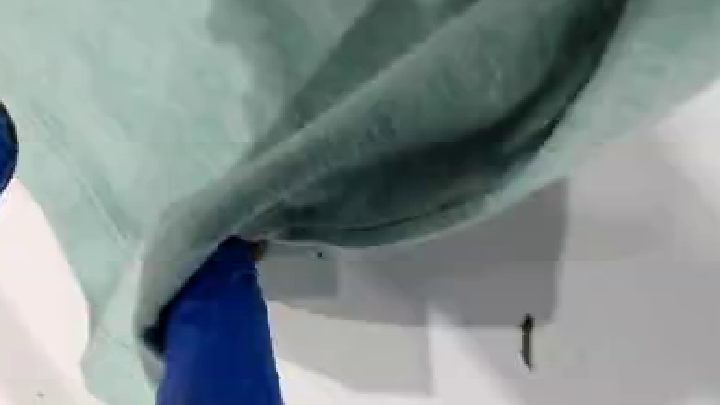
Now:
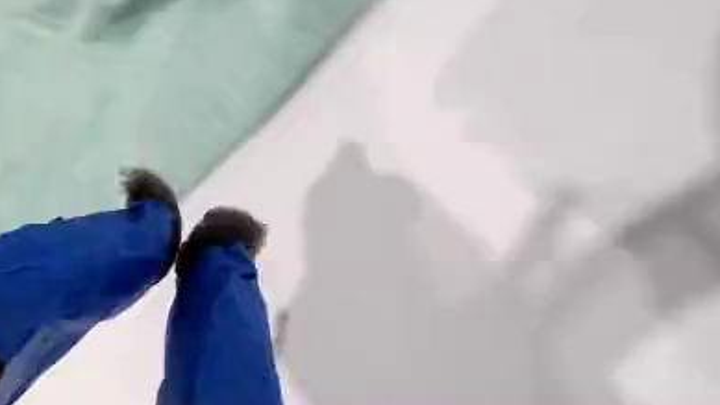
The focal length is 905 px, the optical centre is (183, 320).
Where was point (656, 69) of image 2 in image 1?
out of view
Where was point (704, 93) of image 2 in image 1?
out of view
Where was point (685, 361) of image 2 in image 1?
out of view
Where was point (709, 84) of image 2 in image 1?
out of view
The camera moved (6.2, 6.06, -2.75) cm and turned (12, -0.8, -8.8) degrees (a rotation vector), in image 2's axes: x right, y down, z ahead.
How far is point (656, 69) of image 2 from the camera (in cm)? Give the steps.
Same point in image 1: out of view, so can't triangulate
Estimated depth ~ 17.1 cm
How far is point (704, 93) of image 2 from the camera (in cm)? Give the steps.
Same point in image 1: out of view, so can't triangulate
Estimated depth ~ 16.5 cm
